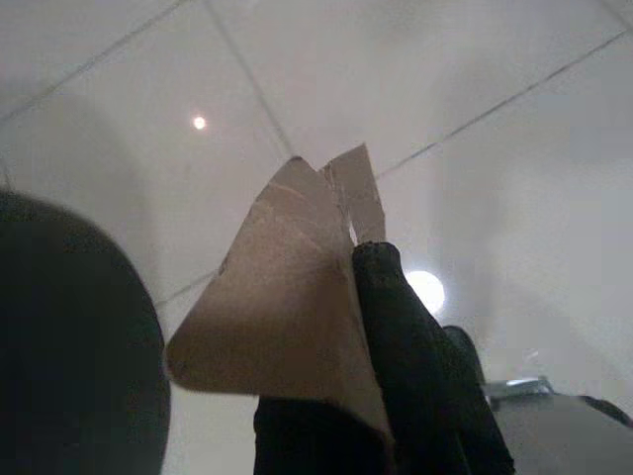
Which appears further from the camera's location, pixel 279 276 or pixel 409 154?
pixel 409 154

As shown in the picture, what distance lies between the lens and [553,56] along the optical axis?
0.607 metres

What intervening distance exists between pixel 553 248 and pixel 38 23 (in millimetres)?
1145

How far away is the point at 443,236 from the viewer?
1.970 feet

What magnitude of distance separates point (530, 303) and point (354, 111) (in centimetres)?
39.4

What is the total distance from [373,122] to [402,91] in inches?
2.66

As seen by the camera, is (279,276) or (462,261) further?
(462,261)

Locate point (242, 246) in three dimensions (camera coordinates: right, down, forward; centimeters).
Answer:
(-1.4, 0.2, 7.3)

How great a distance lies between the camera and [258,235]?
0.244 feet

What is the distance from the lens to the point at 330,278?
0.221 ft

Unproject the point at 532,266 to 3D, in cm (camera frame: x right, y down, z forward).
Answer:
(30.4, 4.1, 57.4)

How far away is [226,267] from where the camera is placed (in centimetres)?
6.9

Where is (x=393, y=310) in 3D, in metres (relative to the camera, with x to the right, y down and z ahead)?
(0.013, 0.013, 0.070)

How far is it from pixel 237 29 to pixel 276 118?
0.683 feet

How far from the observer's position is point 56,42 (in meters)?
0.887

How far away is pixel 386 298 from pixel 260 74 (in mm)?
717

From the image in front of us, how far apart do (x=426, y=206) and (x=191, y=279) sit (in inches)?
15.62

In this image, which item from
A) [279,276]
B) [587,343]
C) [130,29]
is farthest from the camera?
[130,29]

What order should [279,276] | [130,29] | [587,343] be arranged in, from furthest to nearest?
[130,29]
[587,343]
[279,276]

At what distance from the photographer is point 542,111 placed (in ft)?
1.957

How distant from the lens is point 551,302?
56.4cm

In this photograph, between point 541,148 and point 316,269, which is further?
point 541,148

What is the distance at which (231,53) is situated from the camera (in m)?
0.738
